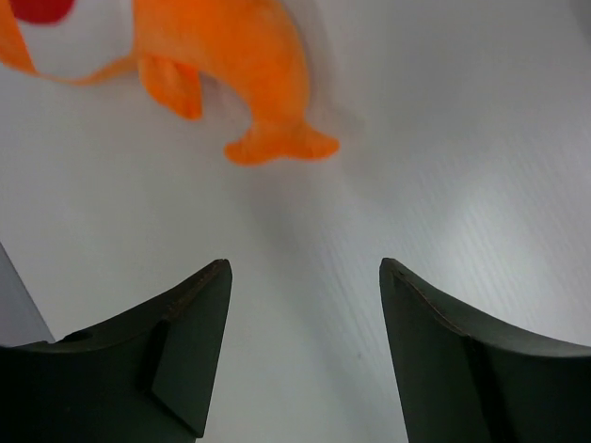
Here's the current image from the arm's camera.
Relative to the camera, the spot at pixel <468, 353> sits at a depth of 0.07 m.
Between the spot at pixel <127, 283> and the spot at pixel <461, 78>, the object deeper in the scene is the spot at pixel <127, 283>.
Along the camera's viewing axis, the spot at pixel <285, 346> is 0.26 m out.
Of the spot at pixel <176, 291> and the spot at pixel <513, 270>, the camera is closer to the spot at pixel <176, 291>.
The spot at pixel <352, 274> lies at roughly 0.24 m from the camera.
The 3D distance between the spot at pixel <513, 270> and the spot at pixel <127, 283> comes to 0.28 m.
